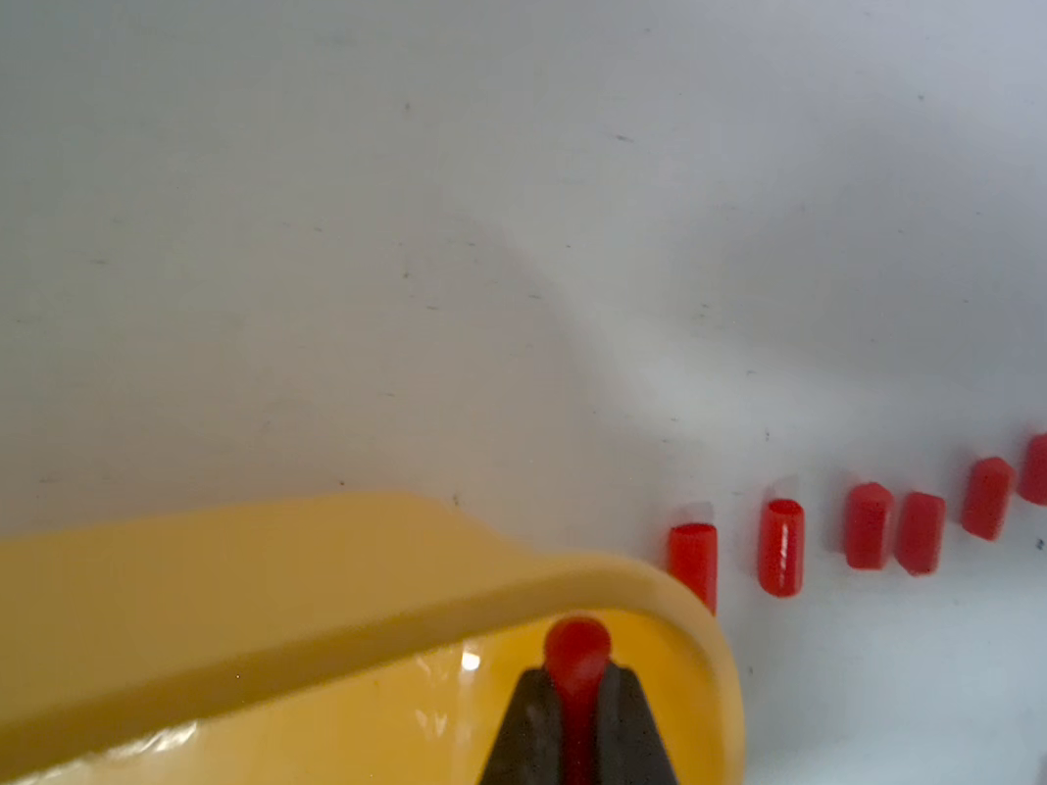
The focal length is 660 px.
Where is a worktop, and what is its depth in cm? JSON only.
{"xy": [268, 155], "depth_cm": 11.9}
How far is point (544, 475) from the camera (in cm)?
15.1
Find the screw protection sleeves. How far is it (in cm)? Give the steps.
Location: (781, 550)
Endpoints: (778, 596), (785, 499)
Size in the image = √((785 - 778)² + (596 - 499)²) = 97 px
Real size ≈ 2.6 cm
Distance = focal length × real size / size in the image = 660 × 2.6 / 97 = 17.7 cm
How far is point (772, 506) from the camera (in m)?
0.18
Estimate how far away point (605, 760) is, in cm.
7.5
